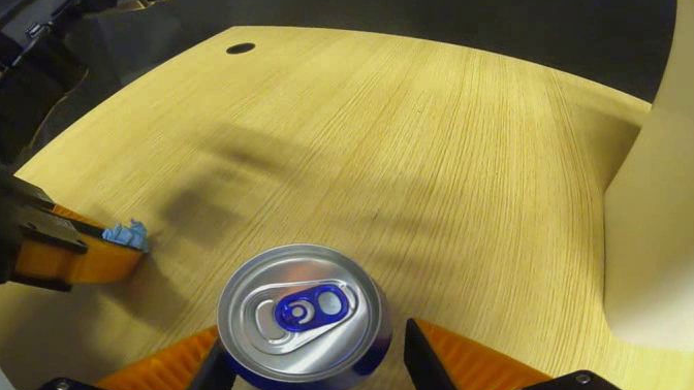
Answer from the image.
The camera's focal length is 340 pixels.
1. Estimate the camera's range to the point at 492,52.
Estimated at 394mm.
2. The point at 382,194 is further than the point at 245,298 by how much?
It's 156mm deeper.
3. Roughly how much farther back than the point at 323,192 is the point at 272,13?
About 189mm.
4. Estimate the camera's range to the point at 201,14.
492mm.
5. Tell me the distance from the camera to the point at 420,107.
Close to 341mm.
6. Distance between the point at 323,192 and the point at 201,14 please
507mm
